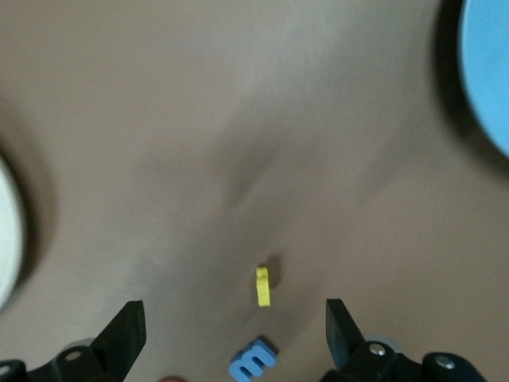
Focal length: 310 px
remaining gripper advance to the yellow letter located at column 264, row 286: 53 millimeters
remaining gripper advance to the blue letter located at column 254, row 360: 75 millimeters
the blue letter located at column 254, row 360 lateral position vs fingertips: Right by 10 millimeters
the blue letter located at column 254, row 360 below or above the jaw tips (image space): Below
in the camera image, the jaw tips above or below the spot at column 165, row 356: Above
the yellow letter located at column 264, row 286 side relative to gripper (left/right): Right
